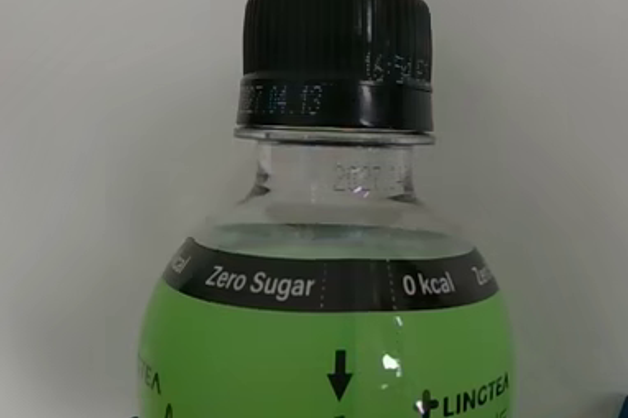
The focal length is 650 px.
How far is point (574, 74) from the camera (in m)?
0.13
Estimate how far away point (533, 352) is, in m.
0.14
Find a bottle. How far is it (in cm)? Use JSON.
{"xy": [324, 410], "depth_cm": 8.3}
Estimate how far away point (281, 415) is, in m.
0.08
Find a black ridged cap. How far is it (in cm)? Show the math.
Location: (296, 55)
Edges: (244, 57), (432, 58)
Size in the image = √((432 - 244)² + (58 - 57)²) = 188 px
Real size ≈ 2.9 cm
Distance from the camera = focal length × real size / size in the image = 650 × 2.9 / 188 = 10.0 cm
